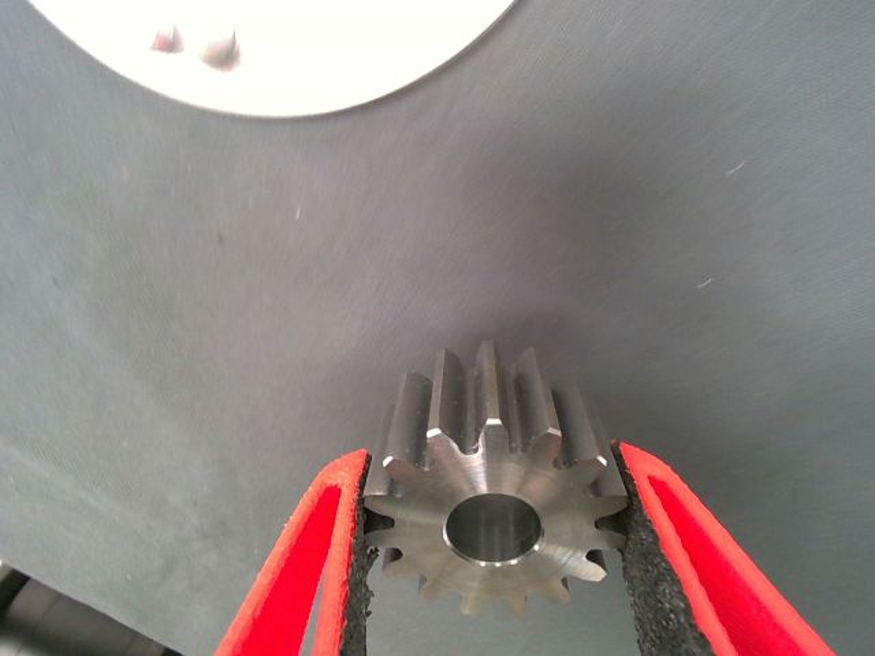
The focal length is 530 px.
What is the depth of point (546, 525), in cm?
8.2
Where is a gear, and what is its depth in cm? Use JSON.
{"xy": [488, 514], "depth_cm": 8.7}
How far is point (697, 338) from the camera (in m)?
0.124
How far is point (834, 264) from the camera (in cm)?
11.4
